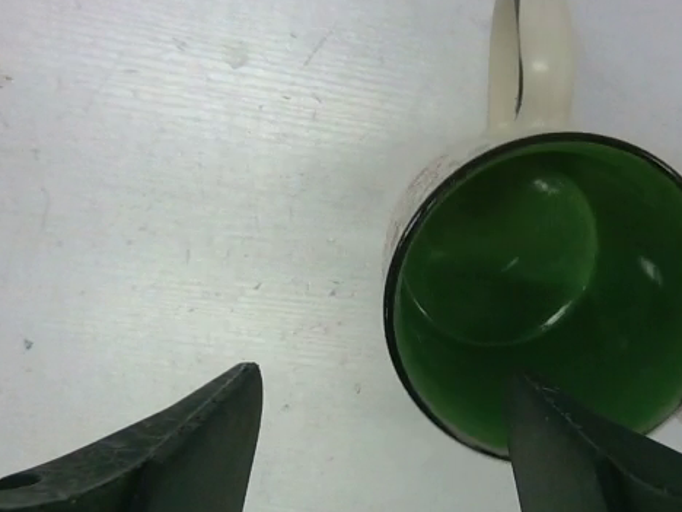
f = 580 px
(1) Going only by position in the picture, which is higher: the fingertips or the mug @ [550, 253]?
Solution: In the picture, the mug @ [550, 253] appears higher than the fingertips.
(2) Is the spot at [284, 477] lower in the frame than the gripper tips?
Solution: Yes.
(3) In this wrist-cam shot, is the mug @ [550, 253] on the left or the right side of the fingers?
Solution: My answer: right.
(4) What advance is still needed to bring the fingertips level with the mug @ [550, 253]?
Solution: 10.7 cm ahead.
